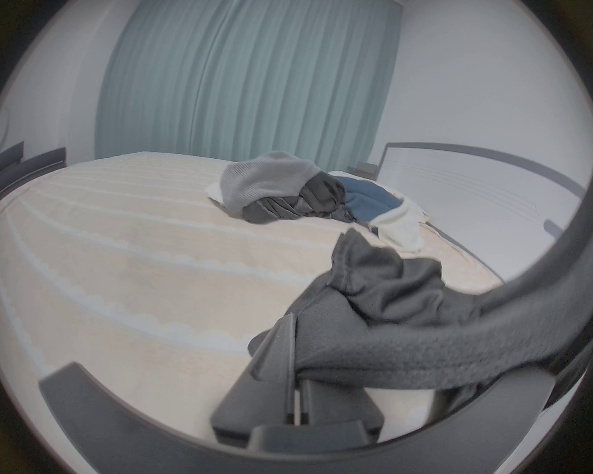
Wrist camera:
What distance is the spot at pixel [285, 257] from the camera at? Tell me briefly.
Depth: 20.0 cm.
The spot at pixel [161, 301] — depth? Answer in a sentence.
It's about 10.0 cm away.
how far away is the spot at pixel [285, 257] from the spot at pixel [219, 357]
Tell me briefly.
Roughly 13.3 cm.
What's the range from the camera to the spot at pixel [246, 118]? Tell me briefly.
117.0 cm or so.
